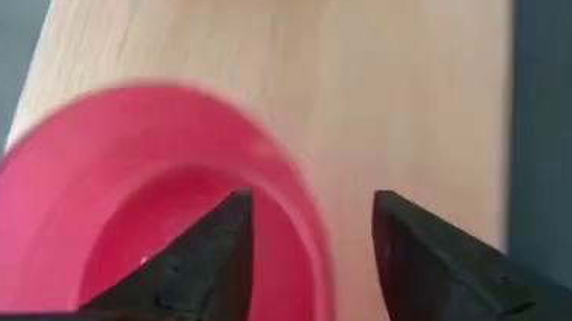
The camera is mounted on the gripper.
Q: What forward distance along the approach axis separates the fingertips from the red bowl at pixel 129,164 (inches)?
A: about 2.2 inches
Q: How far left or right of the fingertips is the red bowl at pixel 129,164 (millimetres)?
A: left by 57 millimetres
